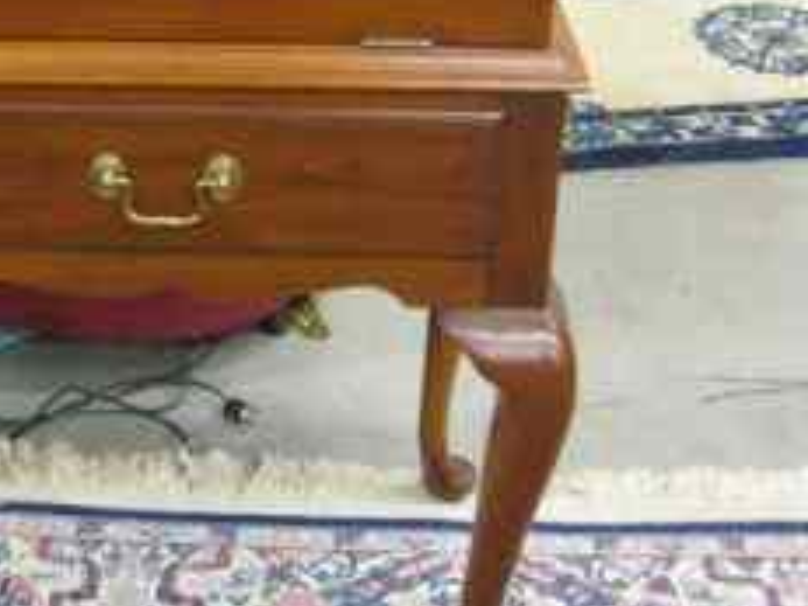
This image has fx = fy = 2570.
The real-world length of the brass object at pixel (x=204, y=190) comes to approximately 0.10 metres.
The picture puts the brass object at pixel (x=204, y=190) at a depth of 1.69 metres.
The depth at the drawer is 1.70 metres.
